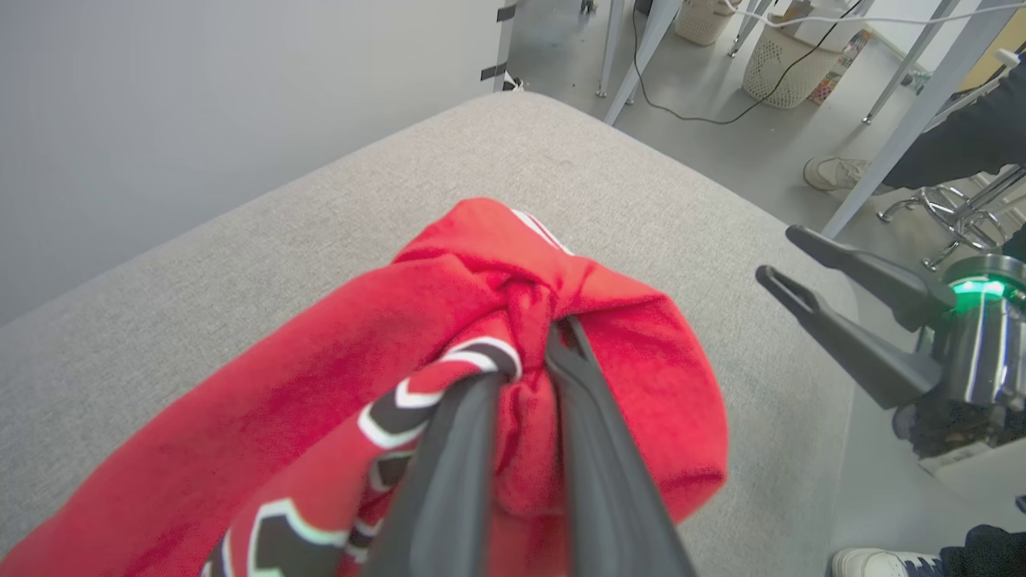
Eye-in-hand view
I'm curious how wide the white basket at pixel column 778, row 50 is. Spell it out. Answer: Twenty-eight centimetres
